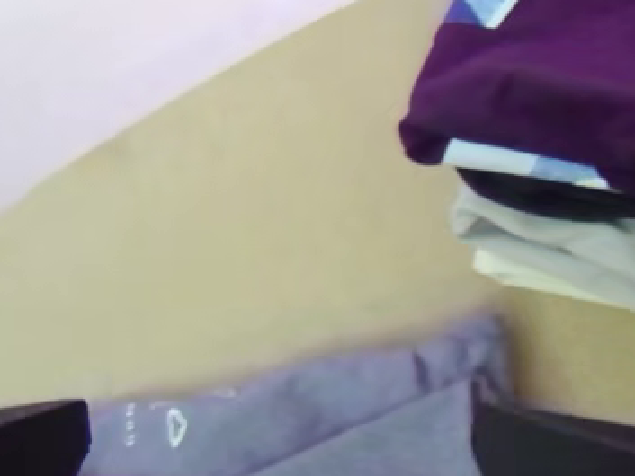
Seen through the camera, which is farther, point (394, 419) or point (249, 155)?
point (249, 155)

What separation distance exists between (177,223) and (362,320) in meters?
0.15

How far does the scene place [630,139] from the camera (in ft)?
0.60

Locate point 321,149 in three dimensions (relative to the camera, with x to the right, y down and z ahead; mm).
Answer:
(2, -56, 389)

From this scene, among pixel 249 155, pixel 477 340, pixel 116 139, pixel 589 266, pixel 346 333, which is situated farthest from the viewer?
pixel 116 139

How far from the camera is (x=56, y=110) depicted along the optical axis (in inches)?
22.93

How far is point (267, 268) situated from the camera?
15.04 inches

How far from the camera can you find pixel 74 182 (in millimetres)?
467

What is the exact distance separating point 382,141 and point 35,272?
0.29m

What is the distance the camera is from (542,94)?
0.20 m

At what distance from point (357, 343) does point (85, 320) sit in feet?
0.68

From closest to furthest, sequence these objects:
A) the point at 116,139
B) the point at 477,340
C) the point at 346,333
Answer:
the point at 477,340
the point at 346,333
the point at 116,139

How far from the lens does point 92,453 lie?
374 mm

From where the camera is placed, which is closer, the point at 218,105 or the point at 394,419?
the point at 394,419

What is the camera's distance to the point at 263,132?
16.10 inches

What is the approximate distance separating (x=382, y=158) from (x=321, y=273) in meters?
0.08

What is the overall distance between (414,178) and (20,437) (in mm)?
307

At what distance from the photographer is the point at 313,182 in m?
0.39

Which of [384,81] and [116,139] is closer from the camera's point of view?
[384,81]

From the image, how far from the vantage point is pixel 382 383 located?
30.7 centimetres

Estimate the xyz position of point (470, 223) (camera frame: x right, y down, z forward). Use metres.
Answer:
(0.070, -0.007, 0.279)

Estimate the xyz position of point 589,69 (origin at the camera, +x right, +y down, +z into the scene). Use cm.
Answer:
(9.4, -5.8, 19.3)

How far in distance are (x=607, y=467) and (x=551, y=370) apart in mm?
255
